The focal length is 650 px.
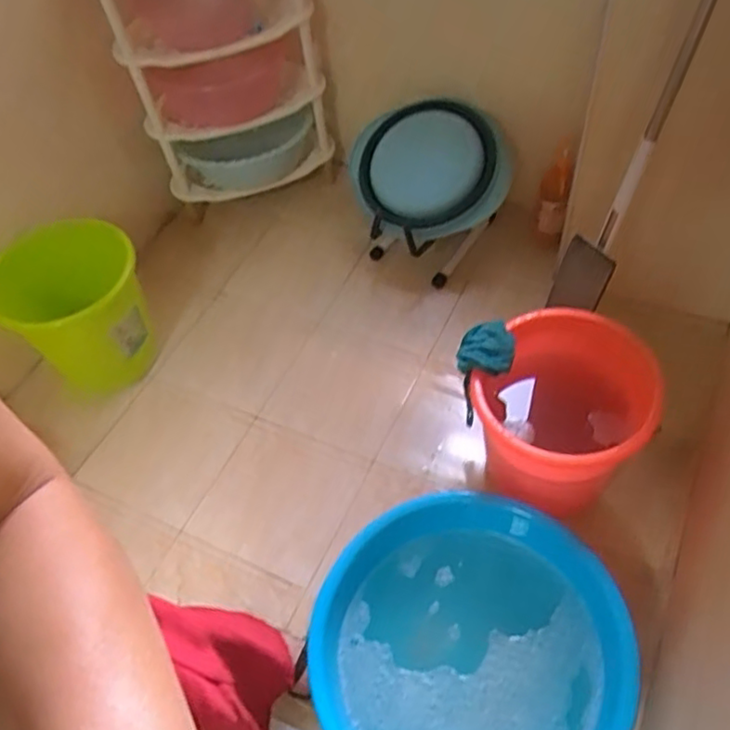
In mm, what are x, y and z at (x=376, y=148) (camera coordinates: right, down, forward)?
(30, -551, 1670)

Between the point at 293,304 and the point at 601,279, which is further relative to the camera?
the point at 293,304

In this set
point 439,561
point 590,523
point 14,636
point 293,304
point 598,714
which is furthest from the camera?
point 293,304

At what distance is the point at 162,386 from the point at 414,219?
28.57 inches

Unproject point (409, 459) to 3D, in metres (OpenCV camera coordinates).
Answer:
(0.106, 0.227, 1.568)

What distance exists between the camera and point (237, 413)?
1512 mm

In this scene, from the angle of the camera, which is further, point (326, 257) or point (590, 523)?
point (326, 257)

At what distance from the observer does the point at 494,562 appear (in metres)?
1.135

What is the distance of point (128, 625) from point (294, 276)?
1.491 metres

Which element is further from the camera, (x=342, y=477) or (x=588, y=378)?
(x=342, y=477)

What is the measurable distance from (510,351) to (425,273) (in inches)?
22.90

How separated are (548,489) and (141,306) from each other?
3.122ft

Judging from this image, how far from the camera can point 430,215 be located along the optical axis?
161.6cm

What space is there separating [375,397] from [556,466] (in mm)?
552

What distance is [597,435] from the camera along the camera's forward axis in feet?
3.793

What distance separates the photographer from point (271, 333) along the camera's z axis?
164.3cm

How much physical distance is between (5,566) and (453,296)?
1.453 meters

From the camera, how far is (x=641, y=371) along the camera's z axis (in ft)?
3.823

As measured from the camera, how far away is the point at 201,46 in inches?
57.11

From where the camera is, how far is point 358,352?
5.254 feet

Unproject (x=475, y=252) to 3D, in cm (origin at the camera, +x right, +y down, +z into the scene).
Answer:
(27.9, -28.7, 166.0)

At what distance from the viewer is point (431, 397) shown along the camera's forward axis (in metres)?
1.587

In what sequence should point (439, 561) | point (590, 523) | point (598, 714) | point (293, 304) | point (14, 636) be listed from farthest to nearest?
1. point (293, 304)
2. point (590, 523)
3. point (439, 561)
4. point (598, 714)
5. point (14, 636)
